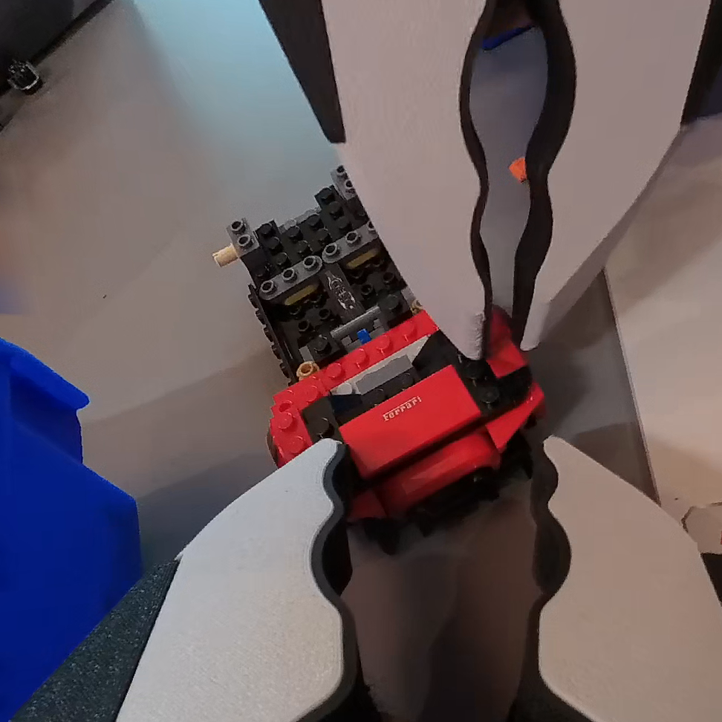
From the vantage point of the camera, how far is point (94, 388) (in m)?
0.233

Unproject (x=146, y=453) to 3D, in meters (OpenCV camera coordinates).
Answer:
(-0.069, 0.034, 0.207)

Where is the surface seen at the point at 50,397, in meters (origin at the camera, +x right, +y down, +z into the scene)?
(-0.078, 0.012, 0.168)

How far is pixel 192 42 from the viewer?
0.338 metres

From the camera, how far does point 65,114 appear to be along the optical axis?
342 millimetres

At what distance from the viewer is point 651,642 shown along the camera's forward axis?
67 millimetres

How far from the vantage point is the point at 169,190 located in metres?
0.281

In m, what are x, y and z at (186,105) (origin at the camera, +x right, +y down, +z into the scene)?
(-0.073, -0.106, 0.311)

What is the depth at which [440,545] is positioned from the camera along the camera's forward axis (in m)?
0.153

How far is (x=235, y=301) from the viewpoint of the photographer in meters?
0.232

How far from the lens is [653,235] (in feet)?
0.599

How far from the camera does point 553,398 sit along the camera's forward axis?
165 millimetres

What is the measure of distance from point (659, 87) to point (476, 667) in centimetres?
12.6
